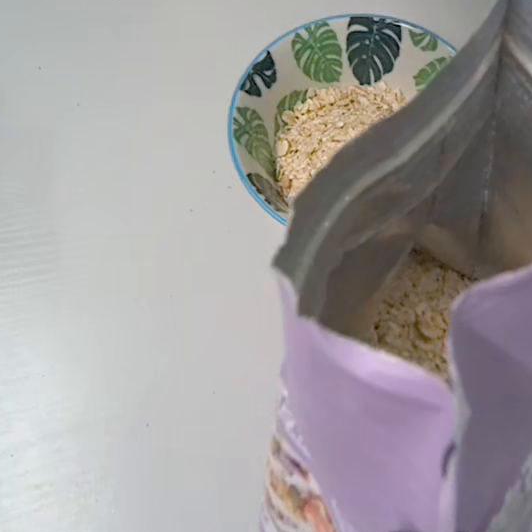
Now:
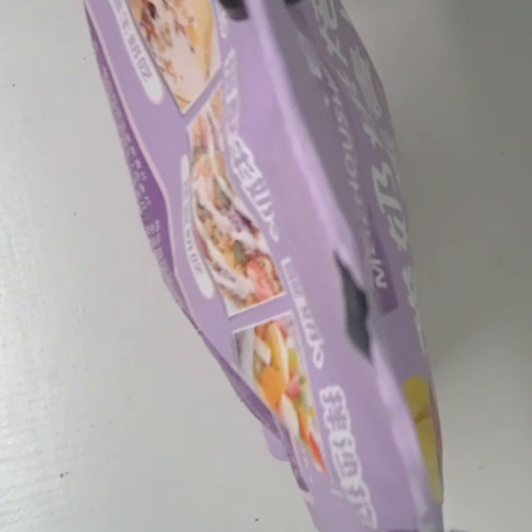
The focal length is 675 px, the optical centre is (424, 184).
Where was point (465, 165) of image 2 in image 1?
out of view
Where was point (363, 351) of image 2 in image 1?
moved
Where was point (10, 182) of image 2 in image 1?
[135, 528]
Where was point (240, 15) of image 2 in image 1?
moved
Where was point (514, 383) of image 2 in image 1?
out of view
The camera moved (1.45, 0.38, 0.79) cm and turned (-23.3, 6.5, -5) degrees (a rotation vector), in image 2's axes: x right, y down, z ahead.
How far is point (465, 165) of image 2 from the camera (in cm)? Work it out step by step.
Same point in image 1: out of view, so can't triangulate
Estimated depth ≈ 31.8 cm
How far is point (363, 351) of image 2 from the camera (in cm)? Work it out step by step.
Same point in image 1: it moved, so can't triangulate
Estimated depth ≈ 9.5 cm
